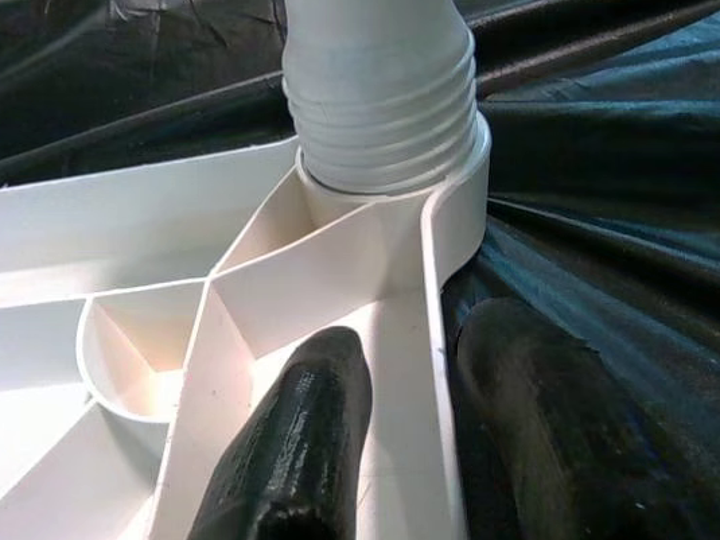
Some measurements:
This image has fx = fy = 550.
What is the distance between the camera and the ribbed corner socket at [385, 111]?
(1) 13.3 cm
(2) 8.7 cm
(1)
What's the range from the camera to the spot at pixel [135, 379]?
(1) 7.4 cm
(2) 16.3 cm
(2)
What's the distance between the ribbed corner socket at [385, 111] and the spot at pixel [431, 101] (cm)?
1.1 cm
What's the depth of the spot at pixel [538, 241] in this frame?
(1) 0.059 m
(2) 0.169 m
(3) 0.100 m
(2)
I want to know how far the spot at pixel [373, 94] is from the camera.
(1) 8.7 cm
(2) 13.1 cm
(2)
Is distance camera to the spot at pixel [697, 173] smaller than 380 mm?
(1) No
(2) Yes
(2)
